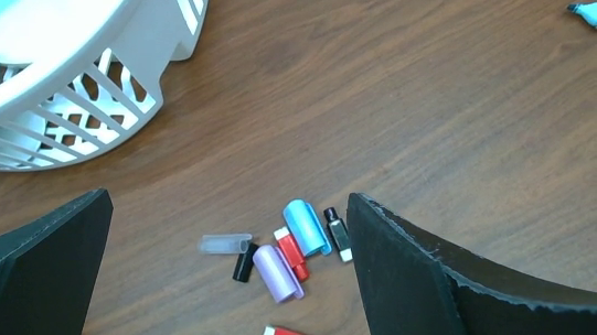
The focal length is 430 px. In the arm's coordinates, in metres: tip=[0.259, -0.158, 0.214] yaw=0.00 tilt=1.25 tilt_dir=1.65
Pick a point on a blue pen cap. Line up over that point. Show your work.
Blue pen cap: at (299, 213)
Spot straight below the gripper: (292, 260)
Error right in the picture ≈ 0.007 m
Error up in the picture ≈ 0.033 m
Picture right, in the arm's axes = (cos(yaw), sin(yaw)) = (cos(0.00), sin(0.00)) = (1.000, 0.000)
Picture up, in the arm's axes = (-sin(yaw), cos(yaw)) = (0.000, 1.000)
Move = error right × picture right + error up × picture up = 0.007 × (1.000, 0.000) + 0.033 × (0.000, 1.000) = (0.007, 0.033) m
New position = tip + move = (0.259, -0.158) + (0.007, 0.033) = (0.266, -0.125) m
Distance to move = √(0.007² + 0.033²) = 0.034 m
Lined up already (within 0.02 m)? 0.034 ≥ 0.02, so no
